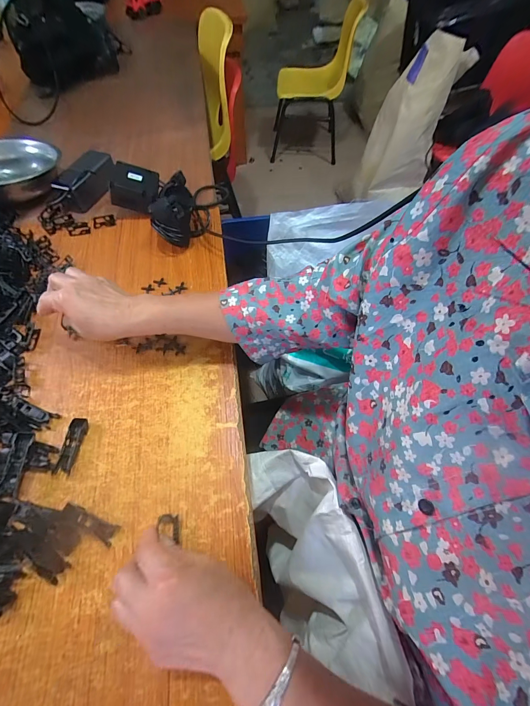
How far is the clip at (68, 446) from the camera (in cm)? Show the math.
Edge pixels: (82, 418), (61, 472)
Physical size ~ 7.1 cm
Size in pixels = sqrt((82 - 61)**2 + (472 - 418)**2) = 58 px
Focal length ~ 310 px
Depth = focal length * physical size / size in pixels = 310 * 7.1 / 58 = 37.9 cm
